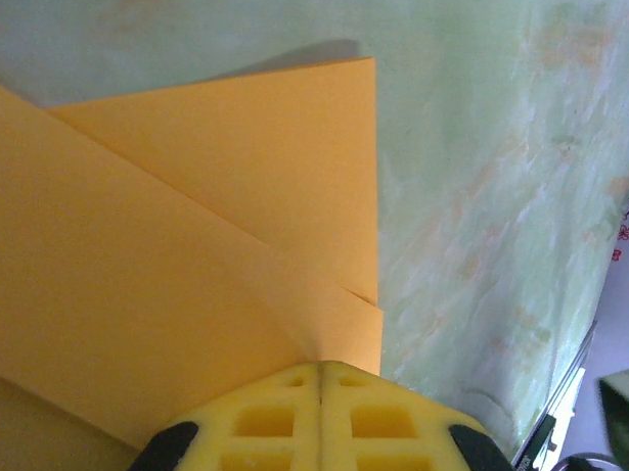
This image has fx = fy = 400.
From the viewpoint of this photo, the spot at <286, 116> is 69 millimetres away.
From the viewpoint of this photo, the spot at <193, 395> is 69 millimetres away.
From the viewpoint of this photo, the spot at <232, 293> is 70 millimetres away.
From the viewpoint of this photo, the spot at <461, 152> is 121 millimetres away.
From the viewpoint of this photo, the spot at <527, 134> is 159 millimetres away.
